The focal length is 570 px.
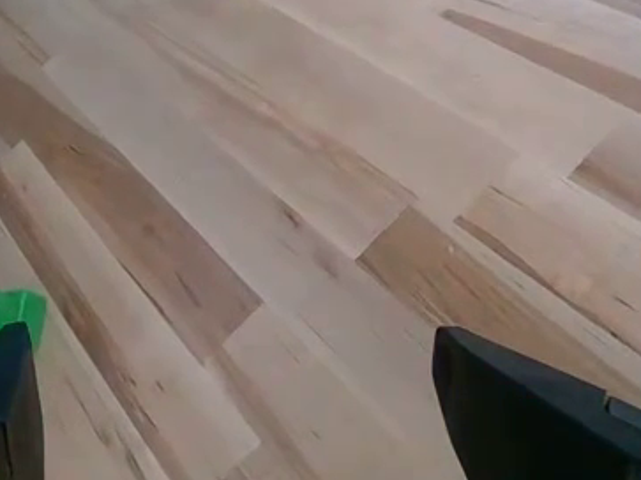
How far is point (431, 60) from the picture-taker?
316 mm

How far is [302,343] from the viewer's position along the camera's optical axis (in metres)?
0.266

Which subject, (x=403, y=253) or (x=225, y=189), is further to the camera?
(x=225, y=189)

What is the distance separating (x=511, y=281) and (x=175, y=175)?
0.626 ft

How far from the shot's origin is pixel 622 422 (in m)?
0.073

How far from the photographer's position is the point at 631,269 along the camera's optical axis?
0.799 ft

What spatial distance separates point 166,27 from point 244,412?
27.3 centimetres

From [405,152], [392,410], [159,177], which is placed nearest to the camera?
[392,410]

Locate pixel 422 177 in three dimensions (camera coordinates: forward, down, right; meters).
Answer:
(0.287, -0.030, 0.048)

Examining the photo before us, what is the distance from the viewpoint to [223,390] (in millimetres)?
266

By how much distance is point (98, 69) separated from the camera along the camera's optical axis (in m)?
0.394

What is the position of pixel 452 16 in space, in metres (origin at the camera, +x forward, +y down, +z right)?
(0.324, -0.122, 0.071)

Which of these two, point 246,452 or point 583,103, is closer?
point 246,452

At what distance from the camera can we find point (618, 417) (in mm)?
75

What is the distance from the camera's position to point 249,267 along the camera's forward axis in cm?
29.1

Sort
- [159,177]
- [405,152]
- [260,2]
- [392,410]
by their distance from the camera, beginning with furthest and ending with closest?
[260,2]
[159,177]
[405,152]
[392,410]

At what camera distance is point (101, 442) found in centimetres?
27.0

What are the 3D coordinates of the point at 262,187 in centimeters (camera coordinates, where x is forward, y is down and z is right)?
(31.0, -2.8, -3.2)

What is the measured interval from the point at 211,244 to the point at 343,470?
0.435 feet

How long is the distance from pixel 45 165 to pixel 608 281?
0.331 metres

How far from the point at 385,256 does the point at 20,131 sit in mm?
284

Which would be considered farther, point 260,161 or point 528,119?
point 260,161

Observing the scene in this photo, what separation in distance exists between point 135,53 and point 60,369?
22.1 centimetres
